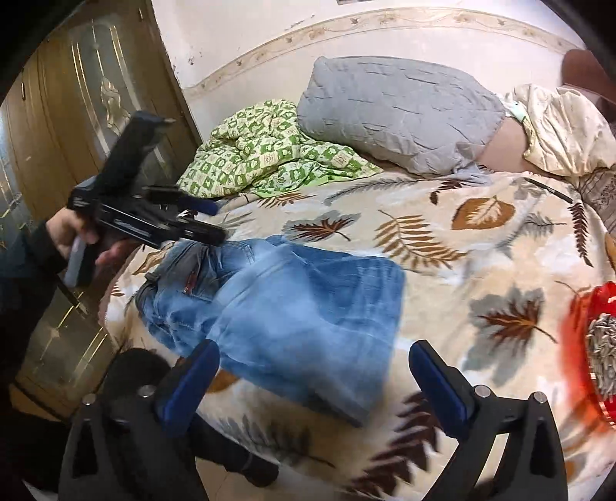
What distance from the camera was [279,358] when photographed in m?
0.247

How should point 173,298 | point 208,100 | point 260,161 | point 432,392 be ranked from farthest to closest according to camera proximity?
point 208,100 → point 260,161 → point 173,298 → point 432,392

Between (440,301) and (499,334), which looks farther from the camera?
(440,301)

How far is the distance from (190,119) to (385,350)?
1478 millimetres

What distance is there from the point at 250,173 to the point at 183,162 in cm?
78.7

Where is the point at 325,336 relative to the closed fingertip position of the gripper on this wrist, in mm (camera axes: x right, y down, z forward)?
(13, 33, 114)

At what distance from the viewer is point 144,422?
51 mm

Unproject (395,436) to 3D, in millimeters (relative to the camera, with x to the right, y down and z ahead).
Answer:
(77, 152, 170)

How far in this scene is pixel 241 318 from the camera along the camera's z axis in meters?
0.275

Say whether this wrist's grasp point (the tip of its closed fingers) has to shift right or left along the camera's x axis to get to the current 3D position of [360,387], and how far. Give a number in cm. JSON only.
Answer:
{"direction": "right", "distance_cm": 4.7}

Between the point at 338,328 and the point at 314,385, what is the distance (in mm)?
66

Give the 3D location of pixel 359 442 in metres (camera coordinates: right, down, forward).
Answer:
(0.045, 0.161, 0.177)

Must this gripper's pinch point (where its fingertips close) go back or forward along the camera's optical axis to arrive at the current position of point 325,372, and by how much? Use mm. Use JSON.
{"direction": "forward", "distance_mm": 97}

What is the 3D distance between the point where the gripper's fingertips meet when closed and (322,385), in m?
0.124

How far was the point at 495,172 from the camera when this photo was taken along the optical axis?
0.469m

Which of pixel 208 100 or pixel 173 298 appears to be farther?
pixel 208 100

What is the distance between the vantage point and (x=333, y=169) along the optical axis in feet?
2.010

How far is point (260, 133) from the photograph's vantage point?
674 mm

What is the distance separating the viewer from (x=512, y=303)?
0.688 ft

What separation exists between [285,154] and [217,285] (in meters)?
0.457

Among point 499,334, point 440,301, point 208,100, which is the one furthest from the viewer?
point 208,100

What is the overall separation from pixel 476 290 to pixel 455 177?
364 mm

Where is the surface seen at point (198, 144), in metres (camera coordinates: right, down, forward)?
(-0.659, -0.734, 1.125)

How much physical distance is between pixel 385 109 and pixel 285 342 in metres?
0.584

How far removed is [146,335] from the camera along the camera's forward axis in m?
0.349

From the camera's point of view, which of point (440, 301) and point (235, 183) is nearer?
point (440, 301)

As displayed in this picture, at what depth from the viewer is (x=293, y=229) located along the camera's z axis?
47.1 centimetres
